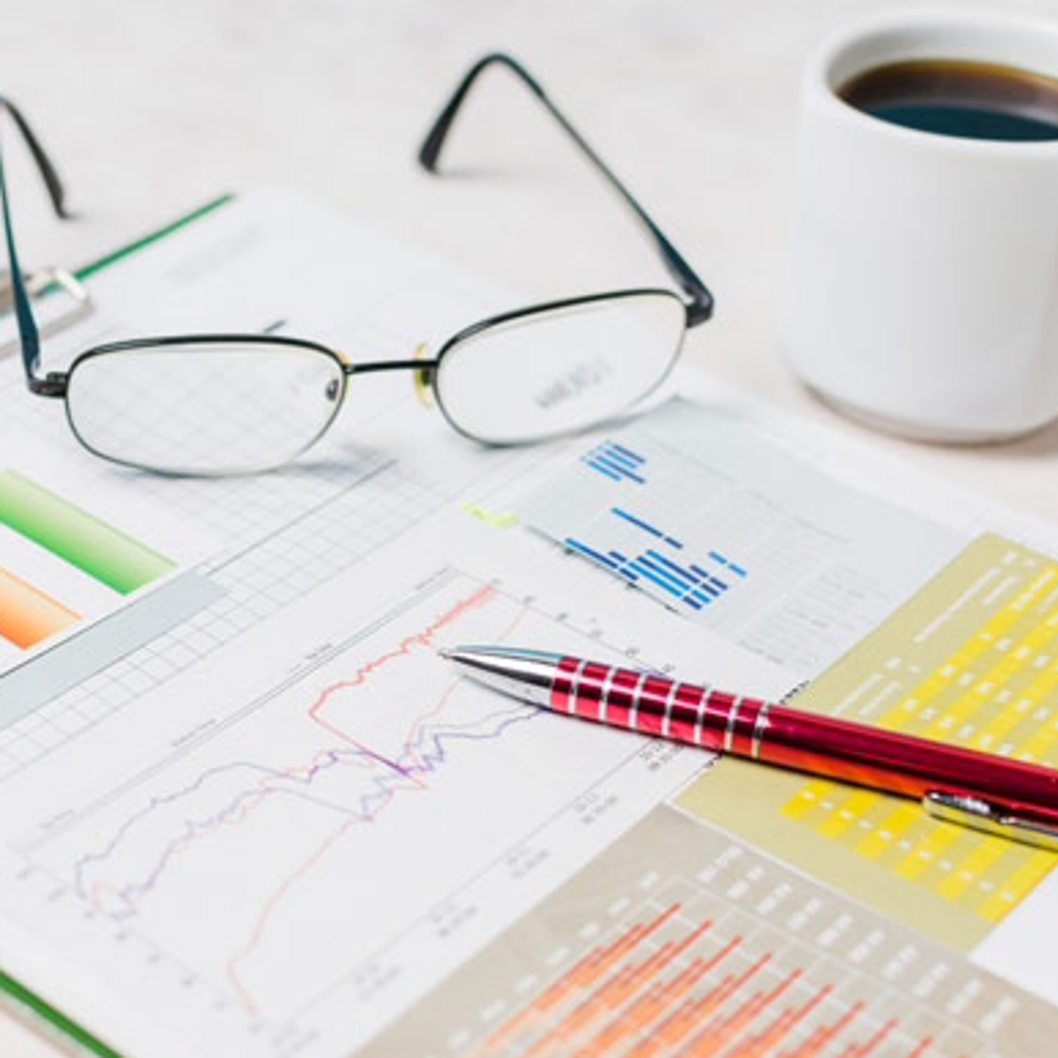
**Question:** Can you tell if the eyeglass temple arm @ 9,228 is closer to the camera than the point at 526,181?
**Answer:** Yes.

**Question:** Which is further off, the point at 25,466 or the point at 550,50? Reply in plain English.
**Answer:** Of the point at 25,466 and the point at 550,50, the one with the larger depth is the point at 550,50.

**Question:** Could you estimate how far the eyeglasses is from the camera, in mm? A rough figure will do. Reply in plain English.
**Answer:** The estimated depth of the eyeglasses from the camera is 555 mm.

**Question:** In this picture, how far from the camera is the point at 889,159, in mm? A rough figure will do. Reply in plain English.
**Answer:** Along the camera's viewing axis, the point at 889,159 is 519 mm out.

